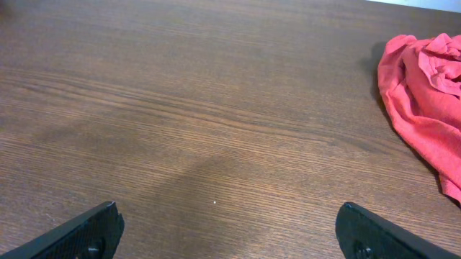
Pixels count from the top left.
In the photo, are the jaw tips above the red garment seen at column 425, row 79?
No.
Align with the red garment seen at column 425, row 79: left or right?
Measured against the claw, the red garment seen at column 425, row 79 lies right.
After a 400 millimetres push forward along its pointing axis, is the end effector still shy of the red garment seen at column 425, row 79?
No
